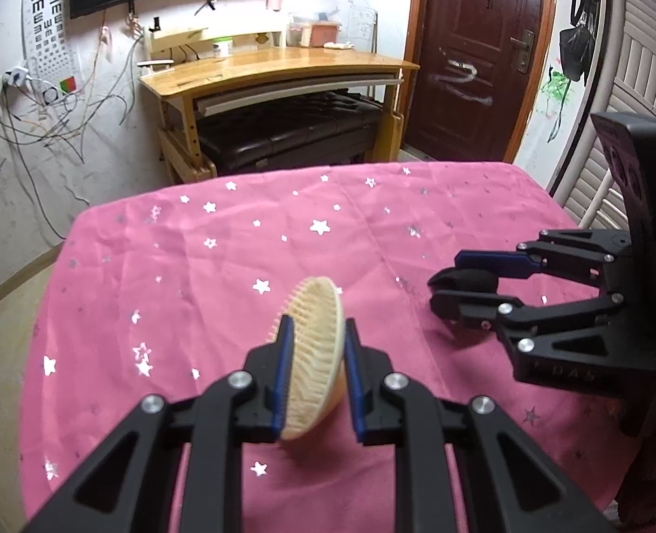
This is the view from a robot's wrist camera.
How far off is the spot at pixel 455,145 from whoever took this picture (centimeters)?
About 166.7 centimetres
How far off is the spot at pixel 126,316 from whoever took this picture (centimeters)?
About 15.4 centimetres
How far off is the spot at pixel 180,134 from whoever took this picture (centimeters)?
About 96.5 centimetres
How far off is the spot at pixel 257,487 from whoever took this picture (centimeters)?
About 10.2 centimetres
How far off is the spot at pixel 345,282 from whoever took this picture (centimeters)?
About 18.9 centimetres
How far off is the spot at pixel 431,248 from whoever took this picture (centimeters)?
About 21.7 centimetres
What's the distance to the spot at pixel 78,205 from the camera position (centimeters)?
About 103.3 centimetres
